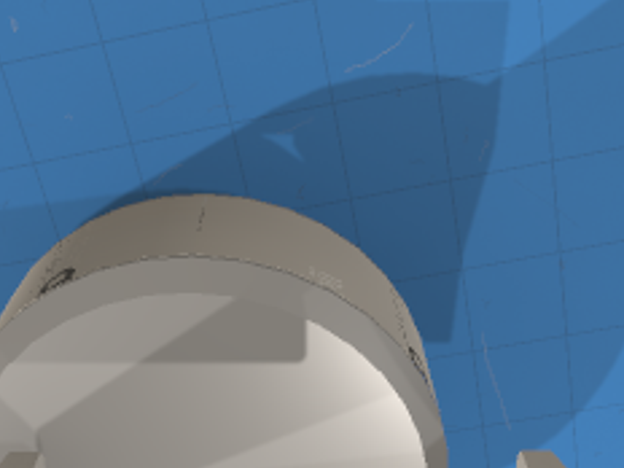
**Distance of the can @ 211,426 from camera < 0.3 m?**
yes

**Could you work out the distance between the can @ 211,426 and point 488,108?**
0.072 m

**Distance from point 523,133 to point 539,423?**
0.062 m

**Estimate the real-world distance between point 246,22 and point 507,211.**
0.058 m

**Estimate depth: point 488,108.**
0.166 m

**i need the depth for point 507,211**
0.173 m

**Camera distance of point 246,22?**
0.158 m

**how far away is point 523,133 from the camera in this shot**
0.168 m

